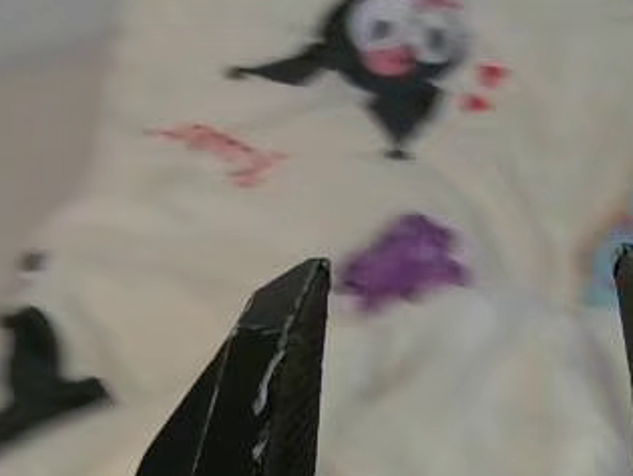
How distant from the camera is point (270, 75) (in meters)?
0.70

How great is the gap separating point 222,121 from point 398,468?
395mm

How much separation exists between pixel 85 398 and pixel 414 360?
0.20 metres

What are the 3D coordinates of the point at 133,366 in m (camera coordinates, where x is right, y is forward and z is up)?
(-0.098, 0.477, -0.069)

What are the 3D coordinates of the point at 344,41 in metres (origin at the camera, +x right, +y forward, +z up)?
(0.025, 0.712, 0.172)

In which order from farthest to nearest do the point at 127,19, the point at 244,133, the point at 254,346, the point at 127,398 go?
the point at 127,19 > the point at 244,133 > the point at 127,398 > the point at 254,346

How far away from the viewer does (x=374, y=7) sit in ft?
2.38

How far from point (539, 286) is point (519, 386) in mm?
159

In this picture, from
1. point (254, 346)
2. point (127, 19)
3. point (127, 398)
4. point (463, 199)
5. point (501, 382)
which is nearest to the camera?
point (254, 346)

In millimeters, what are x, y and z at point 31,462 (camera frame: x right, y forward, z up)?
(-144, 457, -114)

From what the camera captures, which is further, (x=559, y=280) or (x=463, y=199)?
(x=463, y=199)

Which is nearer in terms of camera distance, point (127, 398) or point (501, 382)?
point (501, 382)

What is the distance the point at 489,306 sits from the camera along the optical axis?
387 mm

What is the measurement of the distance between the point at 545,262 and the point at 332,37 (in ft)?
1.05

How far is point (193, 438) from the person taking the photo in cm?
8.3

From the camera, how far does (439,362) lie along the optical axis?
14.38 inches

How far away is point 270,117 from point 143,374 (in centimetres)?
26.2

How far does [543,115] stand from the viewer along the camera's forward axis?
59.7 cm

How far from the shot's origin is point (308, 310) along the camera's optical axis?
0.340 ft

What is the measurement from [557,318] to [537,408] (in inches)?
2.17

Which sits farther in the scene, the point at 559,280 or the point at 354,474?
the point at 559,280

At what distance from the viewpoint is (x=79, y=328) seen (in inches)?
20.05

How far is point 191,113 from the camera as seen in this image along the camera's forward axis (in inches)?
27.11
